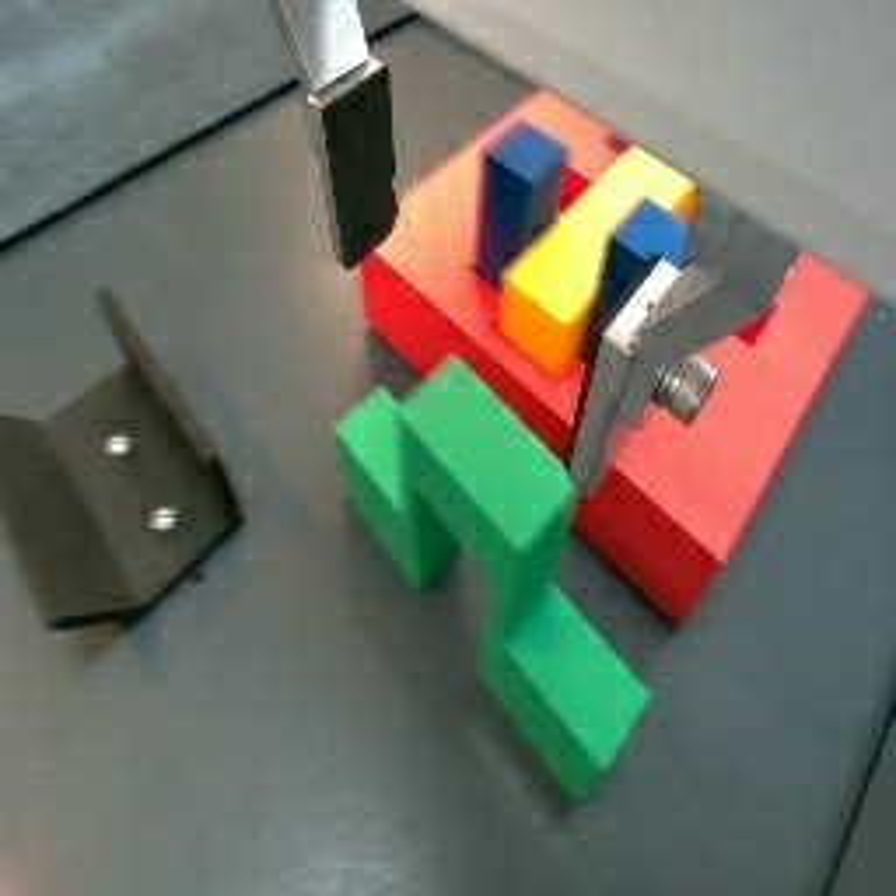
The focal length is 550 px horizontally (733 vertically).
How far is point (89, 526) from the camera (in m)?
0.277
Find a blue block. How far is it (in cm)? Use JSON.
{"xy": [523, 173], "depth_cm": 25.1}
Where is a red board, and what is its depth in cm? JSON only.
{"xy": [680, 502], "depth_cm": 23.5}
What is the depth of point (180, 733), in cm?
24.2
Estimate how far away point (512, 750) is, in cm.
24.1
